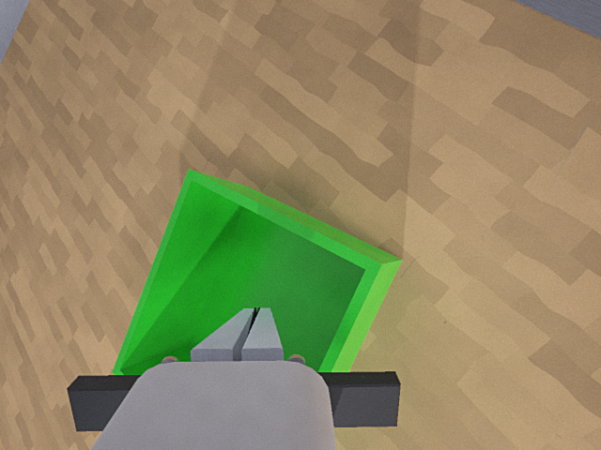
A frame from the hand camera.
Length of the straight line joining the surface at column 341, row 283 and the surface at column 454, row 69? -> 0.123 meters.
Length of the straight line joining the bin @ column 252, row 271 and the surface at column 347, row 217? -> 0.069 meters.
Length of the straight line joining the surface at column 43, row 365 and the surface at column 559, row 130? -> 0.415 meters.
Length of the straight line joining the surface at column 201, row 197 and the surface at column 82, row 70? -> 0.235 meters.
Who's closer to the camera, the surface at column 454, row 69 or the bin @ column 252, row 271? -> The surface at column 454, row 69.
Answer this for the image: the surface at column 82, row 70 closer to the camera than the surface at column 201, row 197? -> No.
